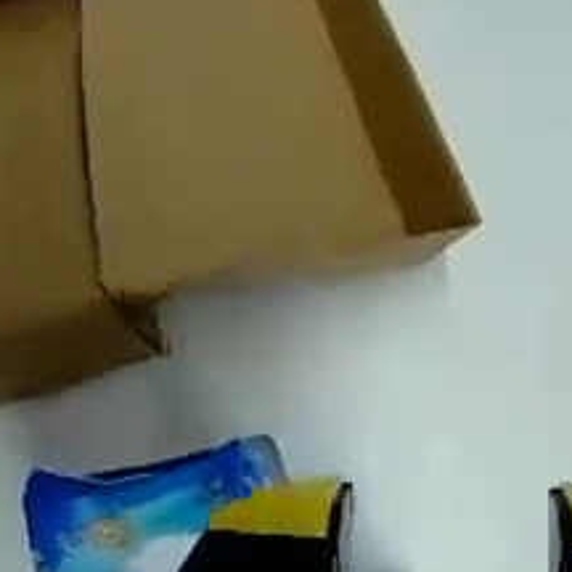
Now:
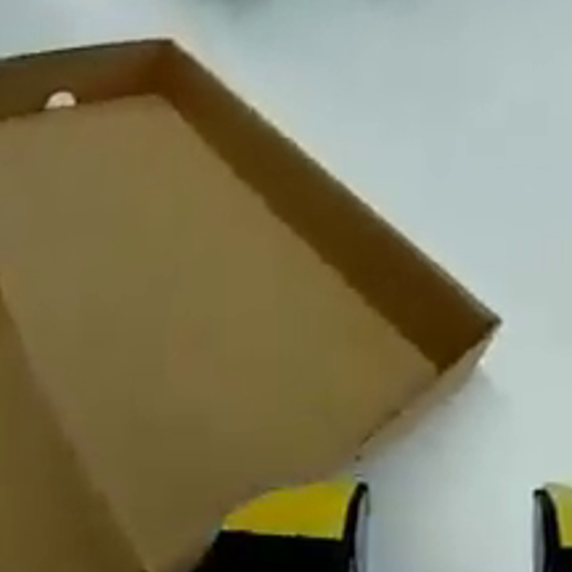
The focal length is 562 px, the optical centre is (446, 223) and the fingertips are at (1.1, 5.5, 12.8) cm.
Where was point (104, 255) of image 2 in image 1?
[182, 19]
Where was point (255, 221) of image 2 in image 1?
[316, 52]
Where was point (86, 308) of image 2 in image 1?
[148, 53]
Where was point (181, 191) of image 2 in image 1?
out of view
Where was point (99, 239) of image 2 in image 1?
[182, 4]
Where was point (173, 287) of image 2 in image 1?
[228, 70]
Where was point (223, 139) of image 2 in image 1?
out of view
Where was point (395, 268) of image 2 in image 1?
[413, 142]
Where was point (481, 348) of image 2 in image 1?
[452, 236]
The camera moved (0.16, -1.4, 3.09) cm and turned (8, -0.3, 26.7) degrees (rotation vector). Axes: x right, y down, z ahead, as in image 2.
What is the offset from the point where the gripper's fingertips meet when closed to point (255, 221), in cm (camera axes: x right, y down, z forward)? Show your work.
Same point in image 1: (316, 52)
Lens distortion: too large to triangulate
Depth ≈ 28.0 cm
Right of the camera ≈ -9.9 cm
Down from the camera ≈ -0.1 cm
From the fingertips = (right, down, depth) - fingertips = (-9.9, -0.1, 28.0) - (1.1, 5.5, 12.8) = (-11.0, -5.6, 15.2) cm
Would the fingertips close on that exact spot? no
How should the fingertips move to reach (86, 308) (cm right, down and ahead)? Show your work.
Same point in image 1: (148, 53)
Lens distortion: too large to triangulate
Depth ≈ 18.9 cm
Right of the camera ≈ -14.4 cm
Down from the camera ≈ 3.4 cm
From the fingertips = (right, down, depth) - fingertips = (-14.4, 3.4, 18.9) - (1.1, 5.5, 12.8) = (-15.5, -2.1, 6.1) cm
Would the fingertips close on that exact spot? no
